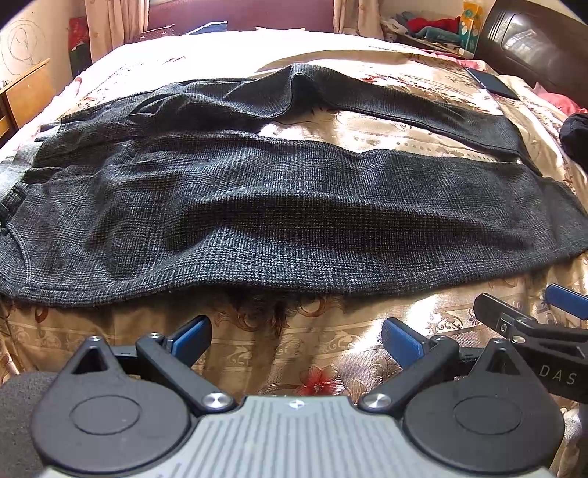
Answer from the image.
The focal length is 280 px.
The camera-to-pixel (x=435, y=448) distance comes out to 4 centimetres.
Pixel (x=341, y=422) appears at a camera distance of 5 centimetres.
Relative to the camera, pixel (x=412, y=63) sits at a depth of 52 centimetres.
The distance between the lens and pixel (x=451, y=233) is 19 centimetres.
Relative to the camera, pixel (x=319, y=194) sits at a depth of 19 centimetres.
